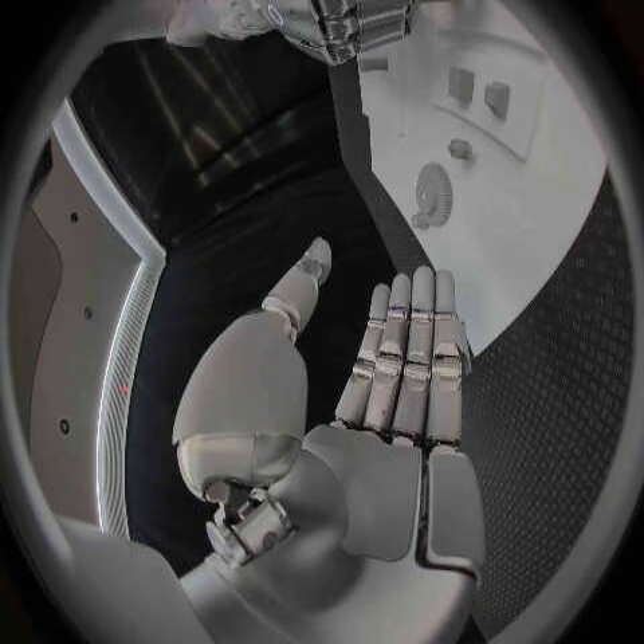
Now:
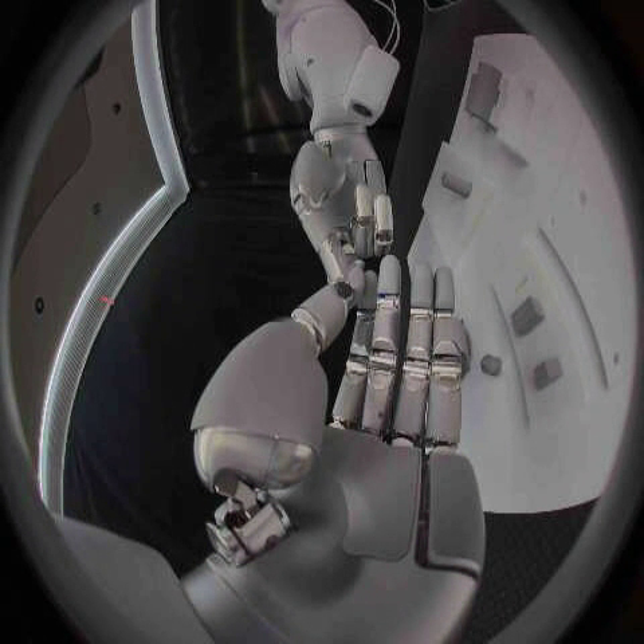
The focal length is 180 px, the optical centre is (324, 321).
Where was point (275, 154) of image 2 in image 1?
[227, 174]
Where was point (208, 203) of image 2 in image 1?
[186, 254]
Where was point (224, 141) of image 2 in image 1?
[180, 191]
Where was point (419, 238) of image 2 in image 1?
[372, 146]
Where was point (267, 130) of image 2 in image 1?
[213, 159]
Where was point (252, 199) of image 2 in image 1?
[224, 226]
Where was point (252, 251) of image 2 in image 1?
[239, 268]
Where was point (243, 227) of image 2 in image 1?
[224, 254]
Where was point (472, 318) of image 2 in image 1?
[433, 149]
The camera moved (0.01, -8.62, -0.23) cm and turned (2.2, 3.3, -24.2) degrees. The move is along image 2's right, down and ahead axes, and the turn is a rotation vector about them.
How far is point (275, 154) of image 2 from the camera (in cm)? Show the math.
Match in image 1: (227, 174)
Lens distortion: too large to triangulate
Depth ≈ 111.1 cm
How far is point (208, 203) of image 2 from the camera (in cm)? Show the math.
Match in image 1: (186, 254)
Lens distortion: too large to triangulate
Depth ≈ 124.6 cm
